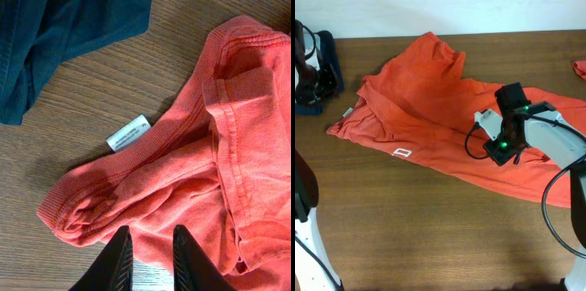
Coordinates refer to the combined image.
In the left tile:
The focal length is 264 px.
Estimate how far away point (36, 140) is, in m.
0.18
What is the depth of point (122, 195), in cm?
18.3
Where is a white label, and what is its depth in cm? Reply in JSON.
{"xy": [129, 133], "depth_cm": 19.6}
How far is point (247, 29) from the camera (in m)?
0.17
